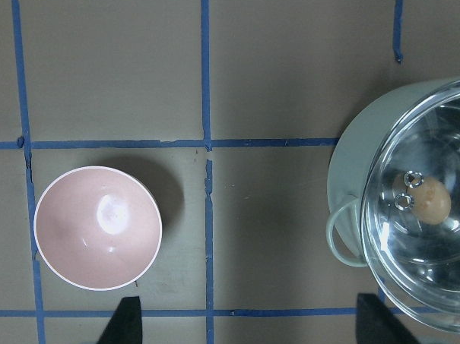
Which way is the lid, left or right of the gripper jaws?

right

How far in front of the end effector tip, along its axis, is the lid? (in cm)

27.5 centimetres

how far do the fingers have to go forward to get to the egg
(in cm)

24.6 centimetres

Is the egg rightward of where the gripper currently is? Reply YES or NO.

YES

